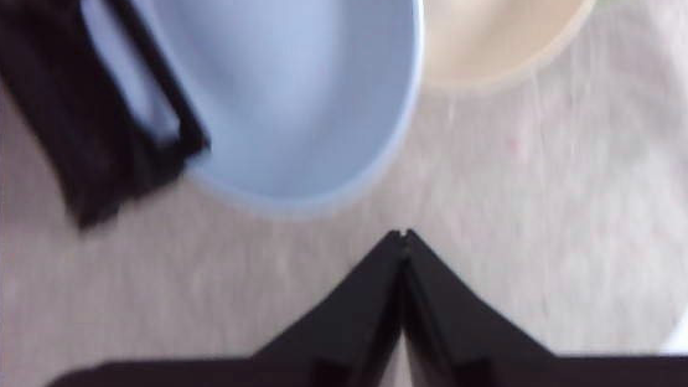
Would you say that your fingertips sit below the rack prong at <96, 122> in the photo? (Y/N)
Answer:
Y.
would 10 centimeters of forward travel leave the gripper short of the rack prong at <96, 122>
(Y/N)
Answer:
Y
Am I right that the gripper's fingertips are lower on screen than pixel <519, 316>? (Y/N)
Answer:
N.
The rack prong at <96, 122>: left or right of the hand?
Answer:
Confirmed: left.
